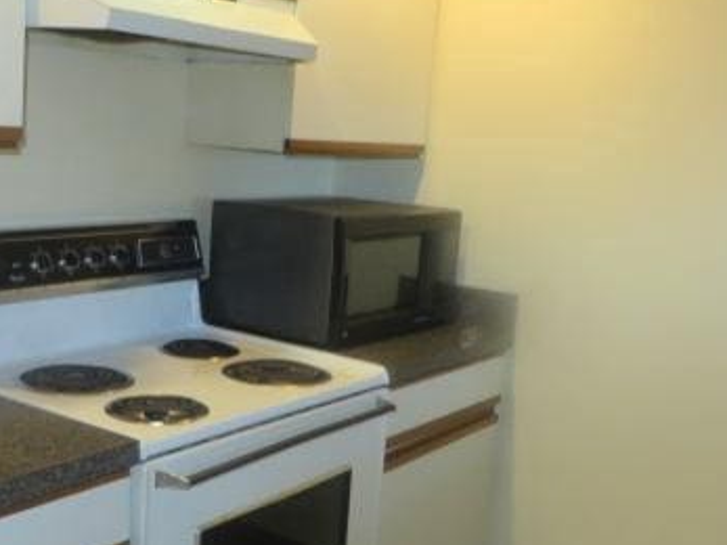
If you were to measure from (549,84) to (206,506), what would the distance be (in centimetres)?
146

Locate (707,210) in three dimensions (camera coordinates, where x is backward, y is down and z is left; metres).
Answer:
(-2.40, -0.14, -0.79)

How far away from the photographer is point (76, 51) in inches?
81.8

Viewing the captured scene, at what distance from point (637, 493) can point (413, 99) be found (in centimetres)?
116

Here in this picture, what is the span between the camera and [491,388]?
2.63 metres

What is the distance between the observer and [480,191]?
2.71 meters

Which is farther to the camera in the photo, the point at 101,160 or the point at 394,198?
the point at 394,198

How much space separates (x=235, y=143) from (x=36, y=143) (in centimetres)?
48

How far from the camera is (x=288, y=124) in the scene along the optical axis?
7.34 ft

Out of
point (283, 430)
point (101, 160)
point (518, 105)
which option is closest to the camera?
point (283, 430)

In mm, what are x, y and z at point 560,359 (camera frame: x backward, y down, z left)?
(-2630, 227, -506)

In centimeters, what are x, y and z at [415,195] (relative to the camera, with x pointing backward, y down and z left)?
(-282, -21, -14)

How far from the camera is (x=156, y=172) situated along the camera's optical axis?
2305mm

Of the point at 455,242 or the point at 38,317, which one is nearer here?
the point at 38,317

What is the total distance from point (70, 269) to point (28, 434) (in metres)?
0.61

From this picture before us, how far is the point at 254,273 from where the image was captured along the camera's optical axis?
7.73 feet

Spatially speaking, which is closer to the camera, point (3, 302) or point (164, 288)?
point (3, 302)

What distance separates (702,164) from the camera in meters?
2.39

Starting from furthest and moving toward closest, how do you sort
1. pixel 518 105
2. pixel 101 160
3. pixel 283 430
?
pixel 518 105
pixel 101 160
pixel 283 430

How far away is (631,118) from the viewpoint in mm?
2482

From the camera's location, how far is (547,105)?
8.50 ft

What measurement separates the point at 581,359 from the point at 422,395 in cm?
52

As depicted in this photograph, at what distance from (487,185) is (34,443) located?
5.11ft
